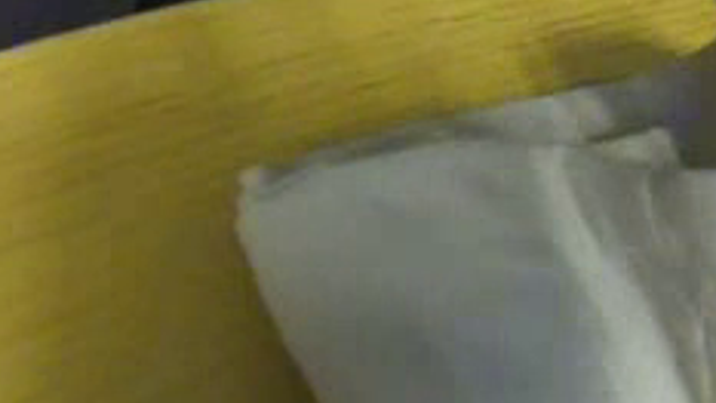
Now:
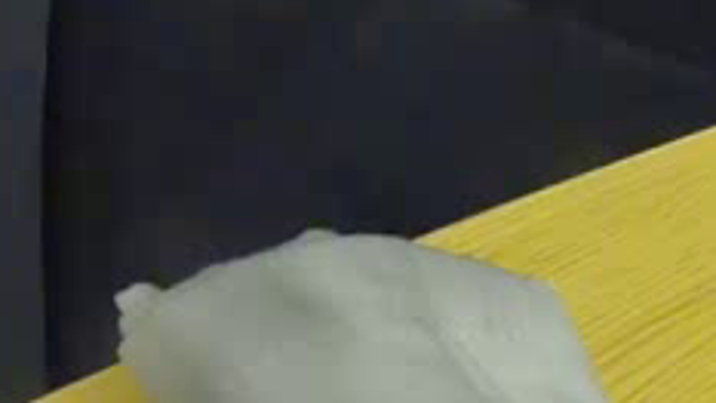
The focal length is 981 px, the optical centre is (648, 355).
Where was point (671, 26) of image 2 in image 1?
out of view
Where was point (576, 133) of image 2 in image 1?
out of view
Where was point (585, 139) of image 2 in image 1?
out of view
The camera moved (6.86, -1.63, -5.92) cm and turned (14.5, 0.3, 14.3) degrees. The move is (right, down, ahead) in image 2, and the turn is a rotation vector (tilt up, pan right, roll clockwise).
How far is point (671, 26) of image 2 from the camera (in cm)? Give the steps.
In image 1: out of view, so can't triangulate
Depth ≈ 53.8 cm
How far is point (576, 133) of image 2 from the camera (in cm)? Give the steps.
In image 1: out of view, so can't triangulate
Depth ≈ 58.3 cm
